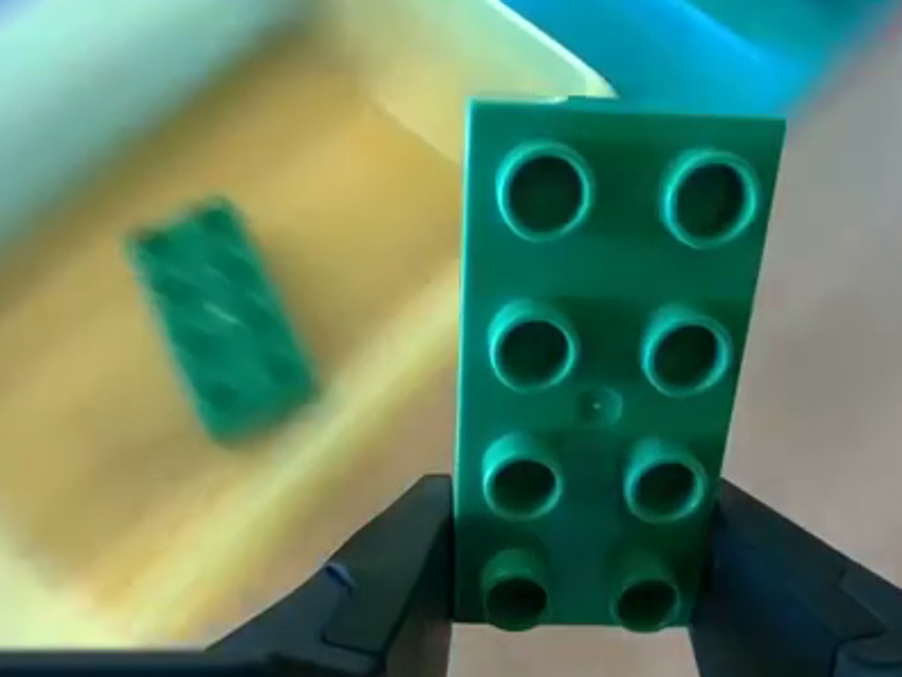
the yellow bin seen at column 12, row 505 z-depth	198 mm
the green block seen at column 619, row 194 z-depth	75 mm
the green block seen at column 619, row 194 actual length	60 mm
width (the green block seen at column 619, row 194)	30 mm
